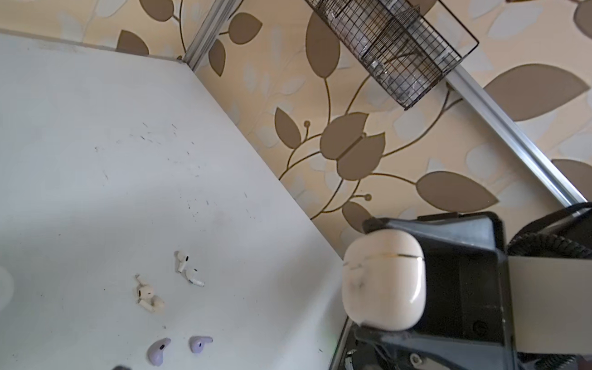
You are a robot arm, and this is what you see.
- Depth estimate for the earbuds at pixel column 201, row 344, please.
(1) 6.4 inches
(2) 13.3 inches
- 2
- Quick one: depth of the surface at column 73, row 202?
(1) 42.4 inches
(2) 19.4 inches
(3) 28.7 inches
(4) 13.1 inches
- 4
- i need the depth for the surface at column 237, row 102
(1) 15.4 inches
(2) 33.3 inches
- 2
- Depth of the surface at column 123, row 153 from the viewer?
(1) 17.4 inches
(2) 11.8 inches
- 1
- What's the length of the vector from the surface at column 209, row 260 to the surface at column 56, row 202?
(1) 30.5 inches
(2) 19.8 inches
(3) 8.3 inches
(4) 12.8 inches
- 3
